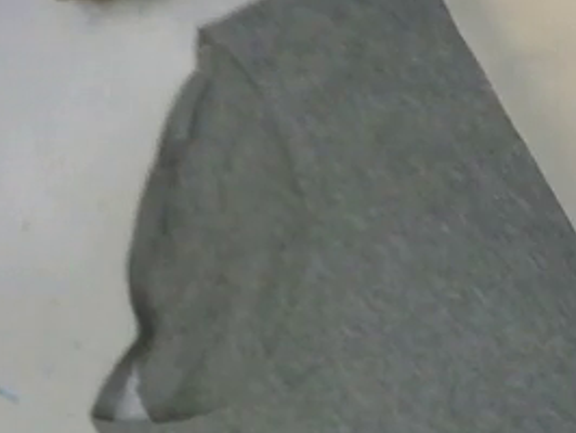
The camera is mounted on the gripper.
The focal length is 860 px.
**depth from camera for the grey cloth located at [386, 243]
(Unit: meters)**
~0.316 meters

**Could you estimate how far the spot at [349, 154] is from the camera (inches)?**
~13.0 inches

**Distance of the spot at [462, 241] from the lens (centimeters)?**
~29.9 centimeters

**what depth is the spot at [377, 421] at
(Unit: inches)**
~12.1 inches

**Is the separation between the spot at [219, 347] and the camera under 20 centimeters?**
no

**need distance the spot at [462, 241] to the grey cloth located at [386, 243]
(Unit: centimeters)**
~3.1 centimeters

